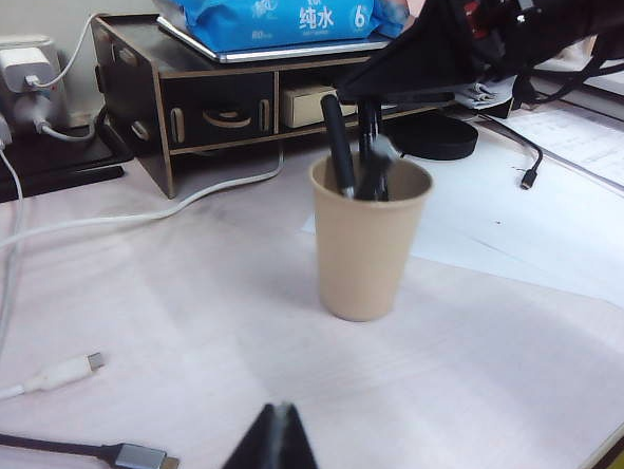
What's the depth of the spot at (551, 255) in this frame? Answer in cm.

About 38.9 centimetres from the camera.

Any idea how far the spot at (469, 50) is from the spot at (551, 255)? Answer in cm.

It's about 20.7 centimetres.

Camera-to-spot at (97, 424) range? Answer in cm.

Close to 24.6 centimetres.

Who's closer to the camera, the spot at (233, 421) or the spot at (550, 199)?

The nearer one is the spot at (233, 421).

